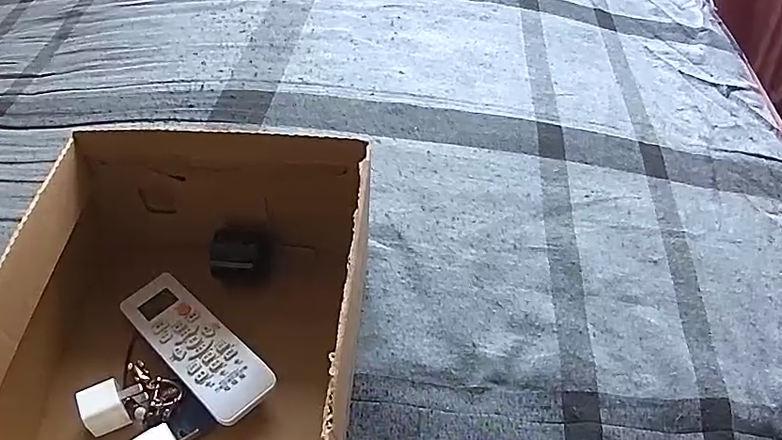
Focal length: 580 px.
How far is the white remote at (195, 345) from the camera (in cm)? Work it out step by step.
Real span ≈ 4.5 cm
Edges: (172, 368), (220, 323)
Span in the image = √((220 − 172)² + (368 − 323)²) = 66 px
Depth = focal length × real span / span in the image = 580 × 4.5 / 66 = 39.5 cm
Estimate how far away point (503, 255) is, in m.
0.46
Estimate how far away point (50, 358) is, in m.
0.37
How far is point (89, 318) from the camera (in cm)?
41.2
